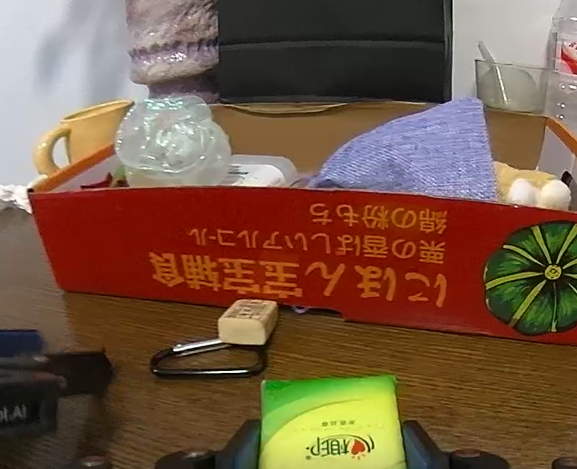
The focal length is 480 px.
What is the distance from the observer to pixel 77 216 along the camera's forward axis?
0.26 metres

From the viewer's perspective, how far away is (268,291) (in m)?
0.24

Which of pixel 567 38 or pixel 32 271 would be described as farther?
pixel 567 38

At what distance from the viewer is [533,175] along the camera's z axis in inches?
10.58

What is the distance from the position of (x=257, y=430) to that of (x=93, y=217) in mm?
175

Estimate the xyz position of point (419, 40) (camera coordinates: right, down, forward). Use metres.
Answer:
(0.124, -0.199, 0.437)

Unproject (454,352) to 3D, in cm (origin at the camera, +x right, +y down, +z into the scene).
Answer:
(7.7, 5.3, 20.6)

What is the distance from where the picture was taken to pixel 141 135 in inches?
10.53

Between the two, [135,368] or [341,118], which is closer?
[135,368]

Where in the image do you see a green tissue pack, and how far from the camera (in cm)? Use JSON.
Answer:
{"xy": [331, 452], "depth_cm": 11.5}

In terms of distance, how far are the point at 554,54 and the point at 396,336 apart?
42.2 centimetres

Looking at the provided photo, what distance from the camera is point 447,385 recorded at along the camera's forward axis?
18.7cm

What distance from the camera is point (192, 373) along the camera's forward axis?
8.07 inches

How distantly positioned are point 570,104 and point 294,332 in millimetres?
433

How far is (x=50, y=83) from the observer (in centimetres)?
79.7

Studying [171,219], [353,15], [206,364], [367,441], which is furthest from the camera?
[353,15]

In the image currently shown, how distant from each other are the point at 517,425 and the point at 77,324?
23.8 cm

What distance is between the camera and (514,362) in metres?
0.20
